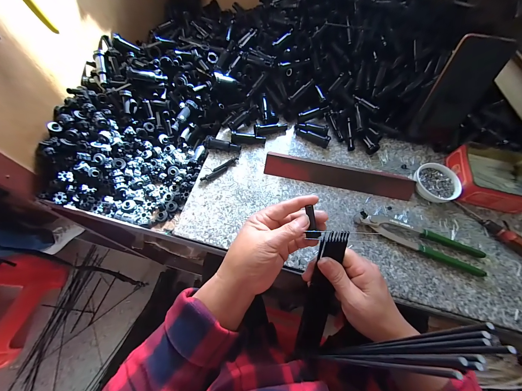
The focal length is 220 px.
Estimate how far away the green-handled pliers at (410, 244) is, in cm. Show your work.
Edge pixels: (353, 219), (485, 271)
True span parallel to the image plane ≈ 22.3 cm
Apparent span = √((485 − 353)² + (271 − 219)²) = 142 px
Depth = focal length × true span / apparent span = 220 × 22.3 / 142 = 34.5 cm
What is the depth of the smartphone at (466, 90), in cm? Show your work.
Edge pixels: (493, 36), (418, 136)
True span parallel to the image plane ≈ 21.6 cm
Apparent span = √((493 − 418)² + (136 − 36)²) = 125 px
Depth = focal length × true span / apparent span = 220 × 21.6 / 125 = 38.0 cm
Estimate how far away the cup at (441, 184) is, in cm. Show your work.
Edge pixels: (415, 185), (461, 185)
True span parallel to the image plane ≈ 8.0 cm
Apparent span = 461 − 415 = 46 px
Depth = focal length × true span / apparent span = 220 × 8.0 / 46 = 38.3 cm
